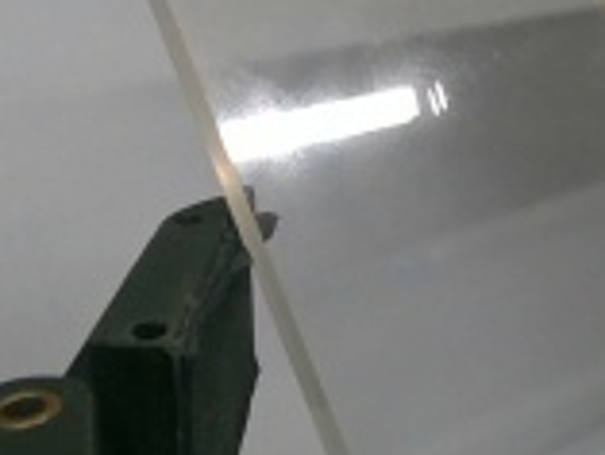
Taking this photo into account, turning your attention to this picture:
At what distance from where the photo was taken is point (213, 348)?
80 mm

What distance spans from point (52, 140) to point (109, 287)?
0.132 ft

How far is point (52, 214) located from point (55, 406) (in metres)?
0.117

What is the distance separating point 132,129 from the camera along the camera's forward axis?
0.199 m

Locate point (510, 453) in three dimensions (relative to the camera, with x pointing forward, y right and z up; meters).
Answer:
(0.168, 0.042, -0.046)

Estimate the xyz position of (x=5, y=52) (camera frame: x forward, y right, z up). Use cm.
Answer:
(20.3, -7.0, 4.2)

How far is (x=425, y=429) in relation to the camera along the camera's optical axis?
0.164m

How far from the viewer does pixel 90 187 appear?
7.31 inches

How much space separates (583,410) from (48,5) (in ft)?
0.532

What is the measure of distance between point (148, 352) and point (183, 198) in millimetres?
121

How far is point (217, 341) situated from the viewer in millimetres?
82

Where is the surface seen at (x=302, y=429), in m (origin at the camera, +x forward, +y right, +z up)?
(0.164, 0.000, -0.039)

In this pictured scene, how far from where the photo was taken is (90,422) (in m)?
0.066

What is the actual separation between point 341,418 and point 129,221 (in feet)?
0.207

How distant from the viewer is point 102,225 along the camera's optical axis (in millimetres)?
181

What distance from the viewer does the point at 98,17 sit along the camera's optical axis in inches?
8.58

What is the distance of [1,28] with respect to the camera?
0.678 ft

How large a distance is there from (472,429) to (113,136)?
0.103 metres
